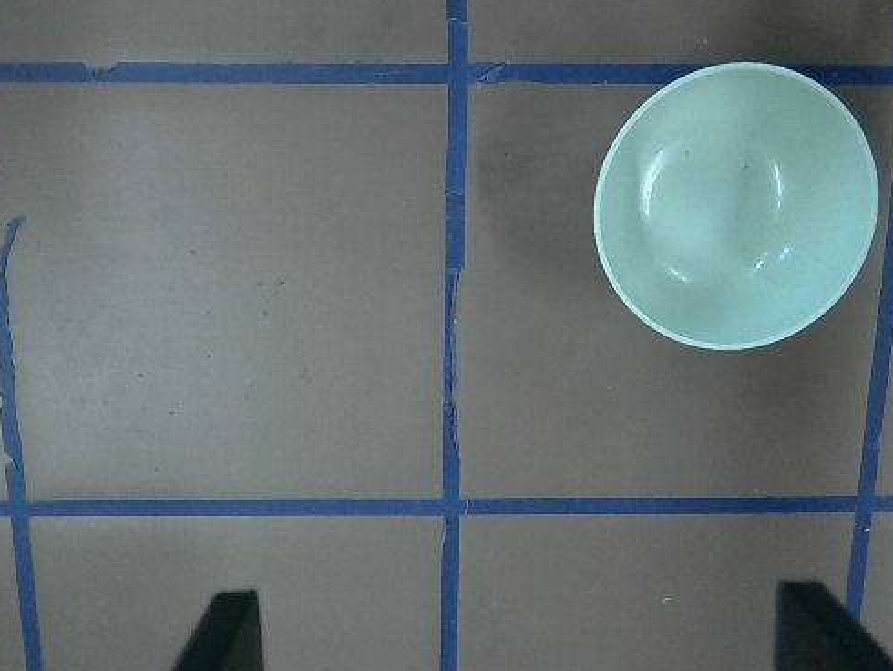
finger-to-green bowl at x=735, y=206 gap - 343 millimetres.
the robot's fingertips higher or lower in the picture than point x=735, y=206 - Lower.
